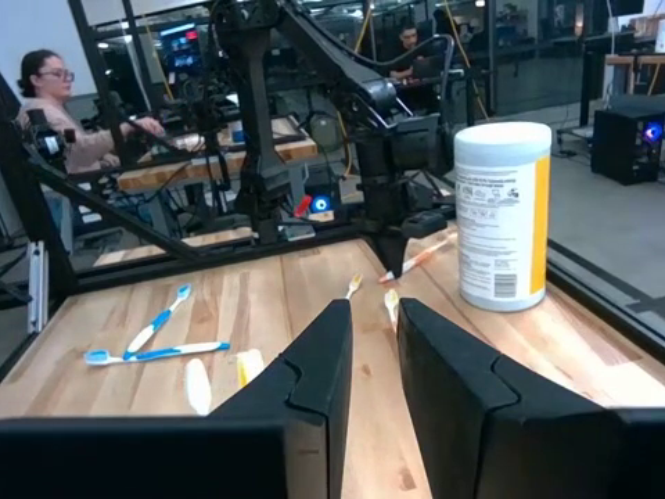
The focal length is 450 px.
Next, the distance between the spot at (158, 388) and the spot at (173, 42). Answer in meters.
3.183 m

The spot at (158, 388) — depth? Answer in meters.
0.519 m

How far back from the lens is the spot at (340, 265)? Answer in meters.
0.748 m

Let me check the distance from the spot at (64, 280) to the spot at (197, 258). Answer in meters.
0.225 m

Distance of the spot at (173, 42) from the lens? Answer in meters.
3.113 m

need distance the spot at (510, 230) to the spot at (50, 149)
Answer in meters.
1.608 m

